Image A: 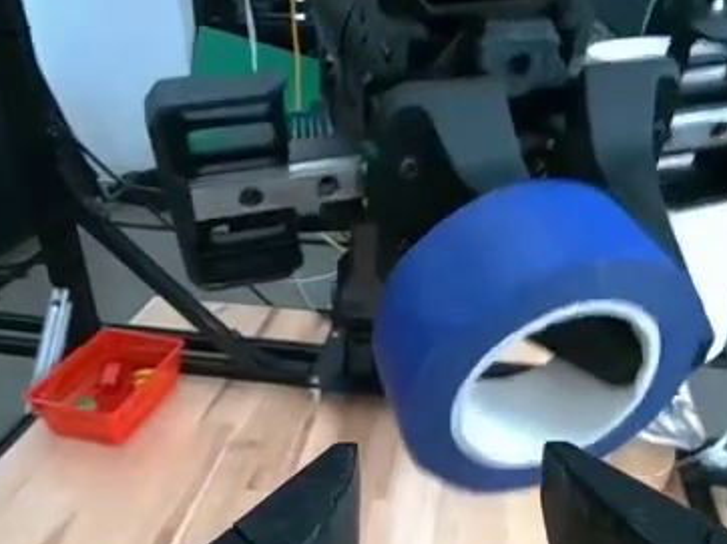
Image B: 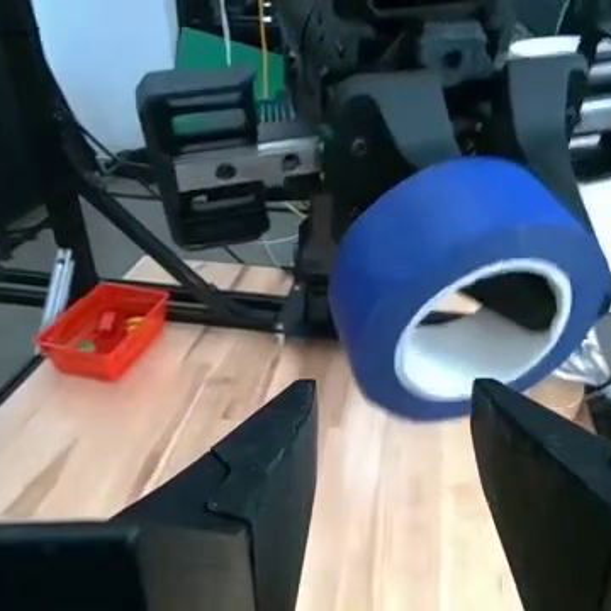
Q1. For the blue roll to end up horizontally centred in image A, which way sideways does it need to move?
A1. left

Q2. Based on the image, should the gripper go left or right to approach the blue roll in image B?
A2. right

